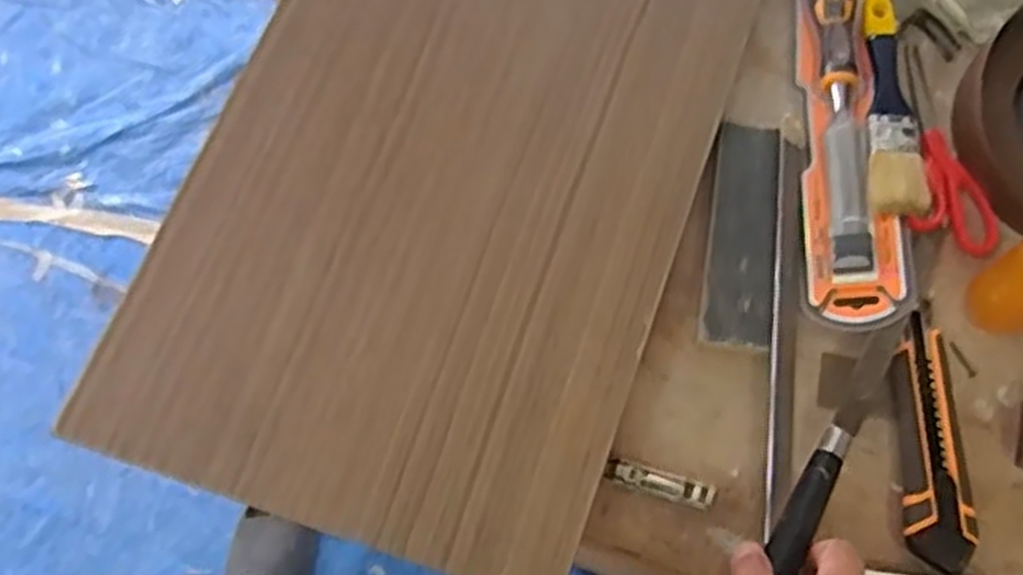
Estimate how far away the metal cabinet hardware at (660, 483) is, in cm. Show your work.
Edge pixels: (605, 467), (714, 500)
Real size ≈ 7.4 cm
Size in pixels = sqrt((714 - 605)^2 + (500 - 467)^2) = 114 px
Focal length ≈ 900 px
Depth = focal length * real size / size in pixels = 900 * 7.4 / 114 = 58.4 cm
